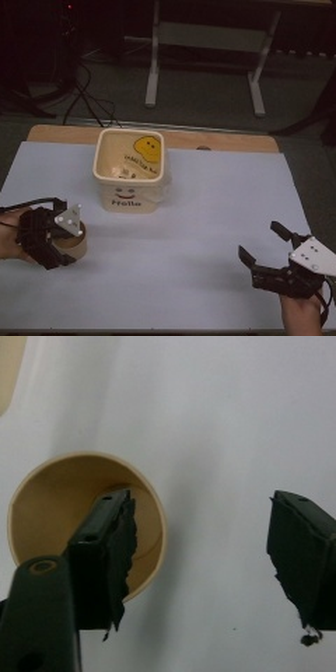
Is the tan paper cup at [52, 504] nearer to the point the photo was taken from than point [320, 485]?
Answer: Yes
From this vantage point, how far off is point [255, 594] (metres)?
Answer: The depth is 0.211 metres.
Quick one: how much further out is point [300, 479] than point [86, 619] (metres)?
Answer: Roughly 0.128 metres farther from the camera.
